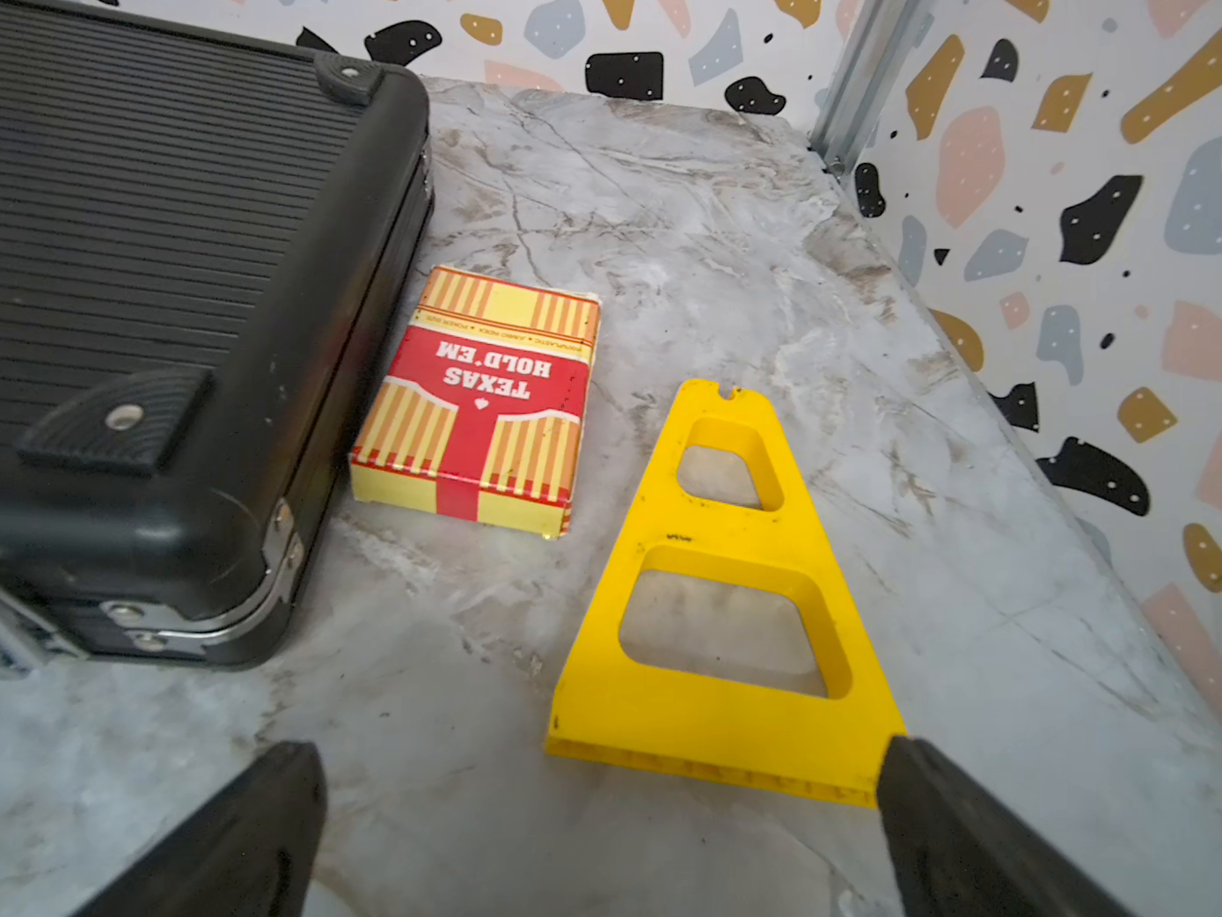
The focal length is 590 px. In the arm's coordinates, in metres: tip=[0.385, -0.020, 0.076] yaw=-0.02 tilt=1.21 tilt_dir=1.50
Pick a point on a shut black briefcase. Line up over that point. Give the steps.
Shut black briefcase: pixel (49, 275)
Where the gripper would land: (568, 853)
Error right in the picture ≈ -0.137 m
Error up in the picture ≈ 0.092 m
Picture right, in the arm's axes = (cos(yaw), sin(yaw)) = (cos(-0.02), sin(-0.02)) = (1.000, -0.020)
Picture up, in the arm's axes = (-sin(yaw), cos(yaw)) = (0.020, 1.000)
Move = error right × picture right + error up × picture up = -0.137 × (1.000, -0.020) + 0.092 × (0.020, 1.000) = (-0.135, 0.095) m
Target = tip + move = (0.385, -0.020) + (-0.135, 0.095) = (0.250, 0.075) m
Length of the move = √((-0.135)² + 0.095²) = 0.165 m
Lined up before moving (within 0.02 m)? 0.165 ≥ 0.02, so no
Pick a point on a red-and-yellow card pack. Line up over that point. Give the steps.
Red-and-yellow card pack: pixel (479, 401)
Where the gripper would land: (568, 853)
Error right in the picture ≈ -0.038 m
Error up in the picture ≈ 0.111 m
Picture right, in the arm's axes = (cos(yaw), sin(yaw)) = (cos(-0.02), sin(-0.02)) = (1.000, -0.020)
Picture up, in the arm's axes = (-sin(yaw), cos(yaw)) = (0.020, 1.000)
Move = error right × picture right + error up × picture up = -0.038 × (1.000, -0.020) + 0.111 × (0.020, 1.000) = (-0.036, 0.112) m
Target = tip + move = (0.385, -0.020) + (-0.036, 0.112) = (0.349, 0.092) m
Length of the move = √((-0.036)² + 0.112²) = 0.118 m
Lined up before moving (within 0.02 m)? 0.118 ≥ 0.02, so no
